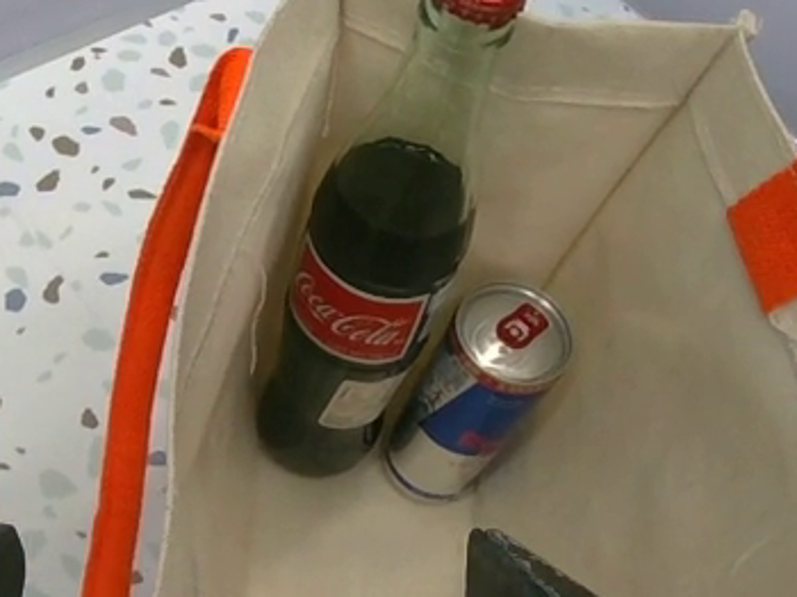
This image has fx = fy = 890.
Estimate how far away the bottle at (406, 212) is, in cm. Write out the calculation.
Real size ≈ 5.6 cm
Opposite edges: (318, 189), (470, 230)
Size in pixels = sqrt((470 - 318)^2 + (230 - 189)^2) = 157 px
Distance = focal length * real size / size in pixels = 890 * 5.6 / 157 = 31.7 cm
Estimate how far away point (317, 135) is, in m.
0.314
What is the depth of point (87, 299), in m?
0.509
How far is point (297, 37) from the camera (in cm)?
27.8
